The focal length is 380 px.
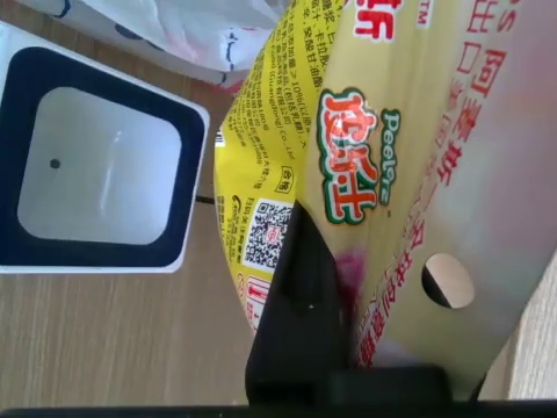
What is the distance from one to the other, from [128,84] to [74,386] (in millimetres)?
183

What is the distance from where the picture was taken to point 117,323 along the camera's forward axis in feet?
0.821

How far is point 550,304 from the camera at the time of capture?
0.739 ft

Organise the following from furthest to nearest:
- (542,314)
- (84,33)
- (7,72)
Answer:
(542,314) → (84,33) → (7,72)

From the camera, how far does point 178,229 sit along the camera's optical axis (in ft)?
0.649

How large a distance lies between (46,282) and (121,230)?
72 mm

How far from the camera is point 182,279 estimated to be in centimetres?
28.8

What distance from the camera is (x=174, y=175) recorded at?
19.2 centimetres

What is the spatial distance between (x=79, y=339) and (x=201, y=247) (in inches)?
3.95

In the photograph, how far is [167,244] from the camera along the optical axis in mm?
194

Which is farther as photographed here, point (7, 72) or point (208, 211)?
point (208, 211)

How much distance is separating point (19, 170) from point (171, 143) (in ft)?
0.211

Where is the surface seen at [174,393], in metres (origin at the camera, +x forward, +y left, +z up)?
(0.301, 0.081, -0.144)

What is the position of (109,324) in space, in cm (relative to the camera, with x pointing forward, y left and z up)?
(24.6, 10.6, -7.3)

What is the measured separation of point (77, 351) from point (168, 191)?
0.398ft

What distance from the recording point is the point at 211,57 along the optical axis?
0.193 metres

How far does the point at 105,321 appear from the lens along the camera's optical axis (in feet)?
0.796

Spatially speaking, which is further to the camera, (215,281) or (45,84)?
(215,281)

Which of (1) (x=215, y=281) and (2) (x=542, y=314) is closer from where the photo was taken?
(2) (x=542, y=314)

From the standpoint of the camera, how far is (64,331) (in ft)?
0.733

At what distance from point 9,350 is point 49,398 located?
42 mm

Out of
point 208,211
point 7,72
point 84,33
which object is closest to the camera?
point 7,72

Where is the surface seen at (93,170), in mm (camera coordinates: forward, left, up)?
(162, 77, 16)
